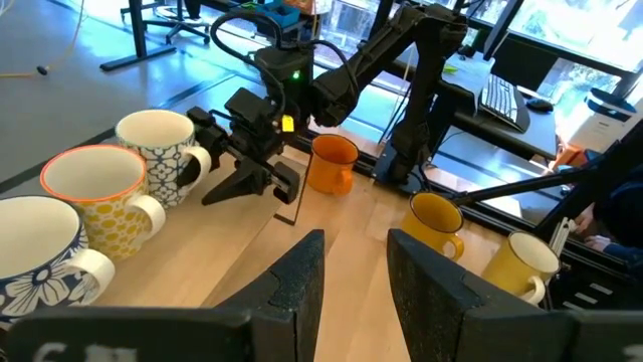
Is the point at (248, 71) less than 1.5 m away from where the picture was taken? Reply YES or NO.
NO
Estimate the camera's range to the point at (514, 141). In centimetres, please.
Estimated at 111.8 cm.
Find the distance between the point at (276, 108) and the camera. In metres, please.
That's 0.399 m.
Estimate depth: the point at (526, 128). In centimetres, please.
It's 118.9 cm away.
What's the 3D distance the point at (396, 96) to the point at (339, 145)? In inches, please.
About 117.8 in, straight-line.
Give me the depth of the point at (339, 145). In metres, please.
It's roughly 0.760 m from the lens.
